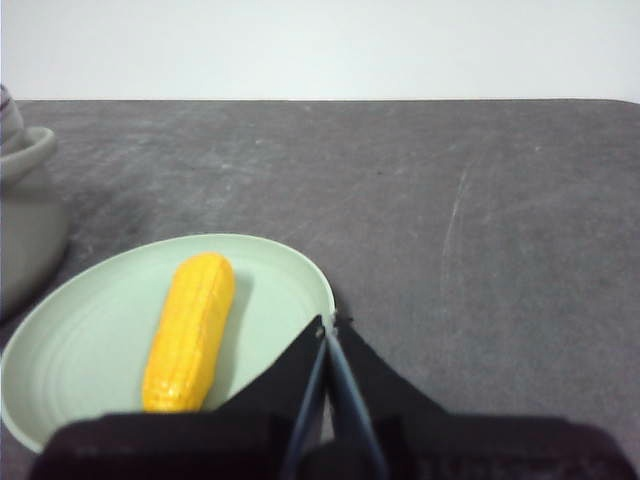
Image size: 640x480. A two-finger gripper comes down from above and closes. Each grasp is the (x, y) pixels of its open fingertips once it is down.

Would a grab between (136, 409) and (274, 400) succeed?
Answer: No

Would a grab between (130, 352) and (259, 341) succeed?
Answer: Yes

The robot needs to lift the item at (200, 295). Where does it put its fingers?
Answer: [[136, 345], [256, 335]]

